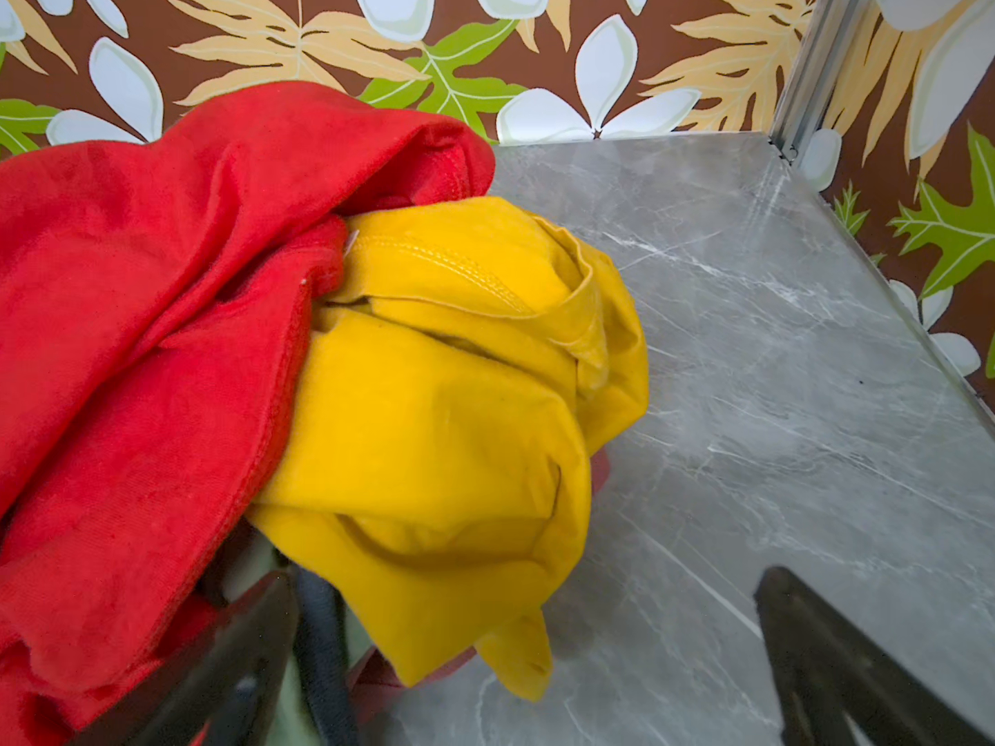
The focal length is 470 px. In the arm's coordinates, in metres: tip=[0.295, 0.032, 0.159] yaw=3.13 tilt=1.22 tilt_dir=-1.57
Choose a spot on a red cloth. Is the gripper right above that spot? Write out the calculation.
Red cloth: pixel (84, 319)
Spot straight below the gripper: (531, 686)
Offset right in the picture ≈ -0.137 m
Offset up in the picture ≈ 0.076 m
Picture right, in the arm's axes = (cos(yaw), sin(yaw)) = (cos(3.13), sin(3.13)) = (-1.000, 0.012)
Picture up, in the arm's axes = (-sin(yaw), cos(yaw)) = (-0.012, -1.000)
Move = offset right * picture right + offset up * picture up = -0.137 * (-1.000, 0.012) + 0.076 * (-0.012, -1.000) = (0.136, -0.078) m
New position = tip + move = (0.295, 0.032) + (0.136, -0.078) = (0.431, -0.046) m
Distance to move = sqrt(0.136^2 + (-0.078)^2) = 0.157 m
Lined up (within 0.02 m)? 0.157 >= 0.02, so no
